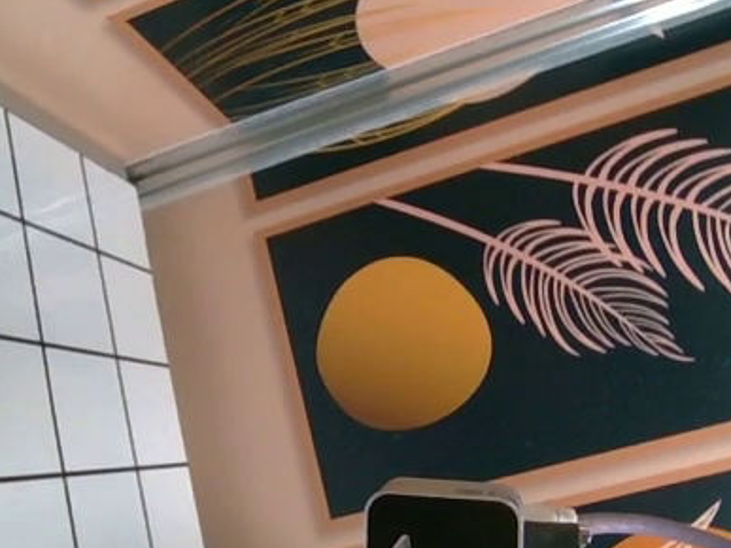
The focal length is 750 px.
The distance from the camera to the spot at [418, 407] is 74.5 cm.
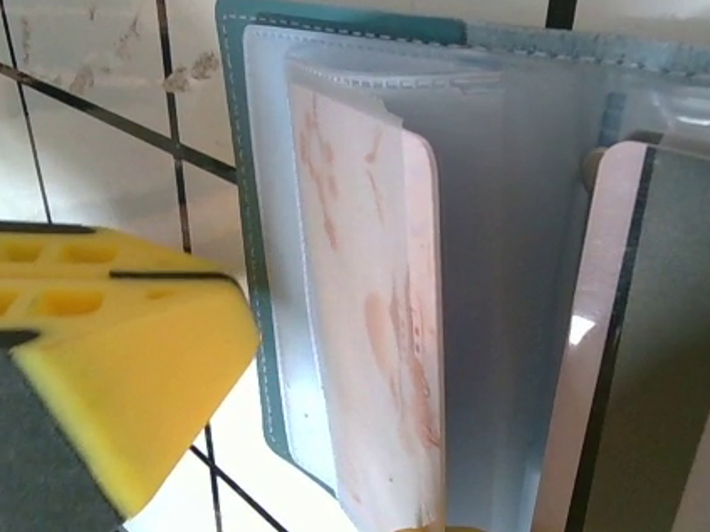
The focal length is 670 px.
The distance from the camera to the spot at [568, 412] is 7.7 cm.
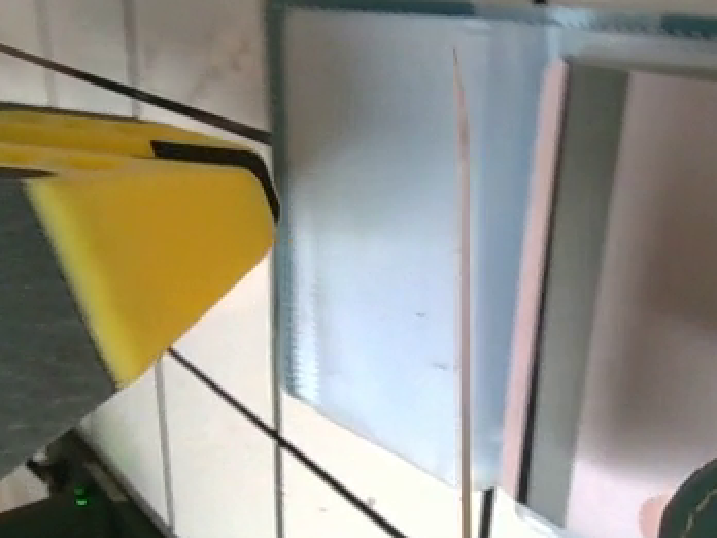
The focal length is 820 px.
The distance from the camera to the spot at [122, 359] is 13.8 cm.
